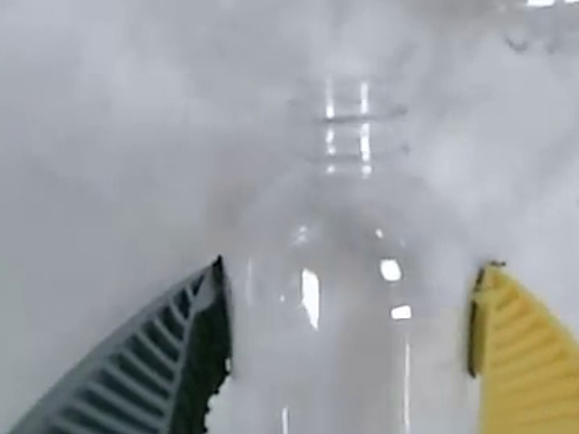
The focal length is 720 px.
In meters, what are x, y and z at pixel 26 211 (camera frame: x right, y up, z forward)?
(-0.049, 0.001, 0.139)

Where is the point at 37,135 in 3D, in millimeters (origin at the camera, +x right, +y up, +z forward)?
(-47, 15, 136)

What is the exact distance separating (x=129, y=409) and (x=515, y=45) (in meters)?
0.092

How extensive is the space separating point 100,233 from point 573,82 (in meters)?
0.094

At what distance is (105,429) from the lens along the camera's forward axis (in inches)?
3.65

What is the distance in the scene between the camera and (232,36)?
0.133m

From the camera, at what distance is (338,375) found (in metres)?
0.141

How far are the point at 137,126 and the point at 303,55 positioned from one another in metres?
0.034

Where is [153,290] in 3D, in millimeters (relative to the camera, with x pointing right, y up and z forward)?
(-26, -14, 142)

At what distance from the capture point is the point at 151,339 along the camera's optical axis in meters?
0.110

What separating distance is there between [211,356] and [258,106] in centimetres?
4.7

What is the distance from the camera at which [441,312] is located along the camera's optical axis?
13.8 cm

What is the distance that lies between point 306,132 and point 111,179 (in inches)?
1.49

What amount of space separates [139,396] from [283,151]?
0.183 ft

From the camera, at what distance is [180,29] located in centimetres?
13.3

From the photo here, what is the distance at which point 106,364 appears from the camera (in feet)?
0.339

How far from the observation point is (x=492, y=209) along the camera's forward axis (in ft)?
0.456

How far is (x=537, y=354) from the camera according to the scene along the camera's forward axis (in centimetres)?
10.9
